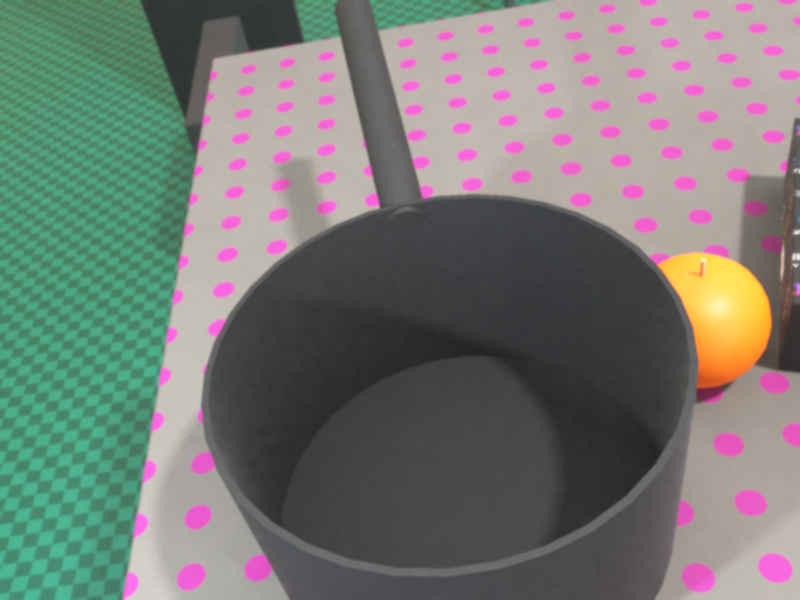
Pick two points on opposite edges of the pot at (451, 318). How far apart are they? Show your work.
True span ≈ 19.5 cm
Edges: (250, 287), (697, 356)
Apparent span = √((697 − 250)² + (356 − 287)²) = 452 px
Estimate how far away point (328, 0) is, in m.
2.598
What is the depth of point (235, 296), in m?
0.594
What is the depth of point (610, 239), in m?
0.415
